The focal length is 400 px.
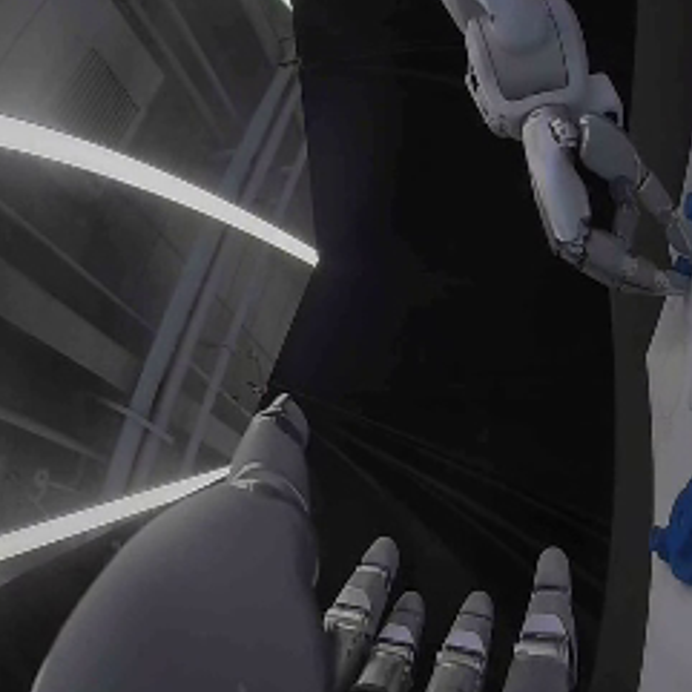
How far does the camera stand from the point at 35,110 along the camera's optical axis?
5.566ft

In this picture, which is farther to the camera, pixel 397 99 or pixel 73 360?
pixel 73 360

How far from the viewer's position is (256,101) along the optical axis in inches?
125.71

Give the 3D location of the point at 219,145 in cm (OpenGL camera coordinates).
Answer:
(-94.8, 134.4, -297.1)

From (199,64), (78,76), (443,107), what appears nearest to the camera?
(443,107)

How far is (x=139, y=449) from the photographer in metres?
2.248

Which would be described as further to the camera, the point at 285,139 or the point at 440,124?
the point at 285,139

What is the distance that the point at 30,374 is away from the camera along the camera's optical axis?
177.4 centimetres

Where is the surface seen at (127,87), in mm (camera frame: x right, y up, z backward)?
(-1364, 1506, -2252)

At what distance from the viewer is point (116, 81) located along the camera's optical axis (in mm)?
2169

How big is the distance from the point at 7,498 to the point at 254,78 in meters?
3.246

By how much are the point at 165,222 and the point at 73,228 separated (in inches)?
27.26

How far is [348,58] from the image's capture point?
4.813 ft

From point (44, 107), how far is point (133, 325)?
4.286 ft

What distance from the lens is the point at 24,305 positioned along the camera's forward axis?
1.707 m

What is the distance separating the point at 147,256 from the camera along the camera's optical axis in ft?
8.321

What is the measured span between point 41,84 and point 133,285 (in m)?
1.237

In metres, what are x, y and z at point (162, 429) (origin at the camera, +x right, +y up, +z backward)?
(-1.195, -0.403, -2.312)

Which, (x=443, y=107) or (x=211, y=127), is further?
(x=211, y=127)

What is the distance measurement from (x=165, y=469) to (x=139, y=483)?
0.640 feet

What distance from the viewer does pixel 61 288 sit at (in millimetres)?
1978

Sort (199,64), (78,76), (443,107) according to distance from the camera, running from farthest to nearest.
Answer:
(199,64), (78,76), (443,107)

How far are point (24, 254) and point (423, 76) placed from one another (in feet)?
7.018
